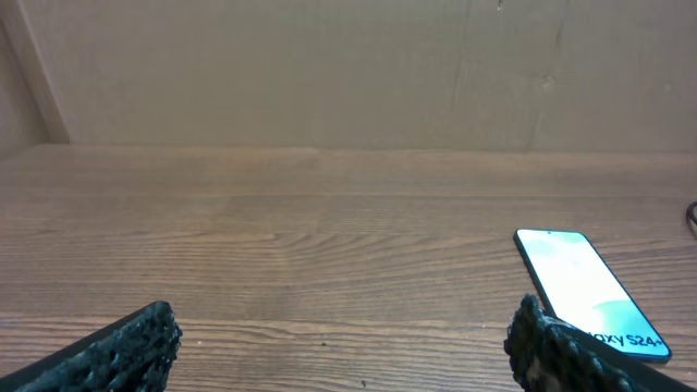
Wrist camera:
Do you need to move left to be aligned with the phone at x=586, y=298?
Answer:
No
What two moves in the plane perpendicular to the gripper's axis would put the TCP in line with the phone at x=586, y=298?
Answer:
Right: 8.3 inches, down: 5.8 inches
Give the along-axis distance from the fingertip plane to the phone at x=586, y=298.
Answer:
6.7 inches
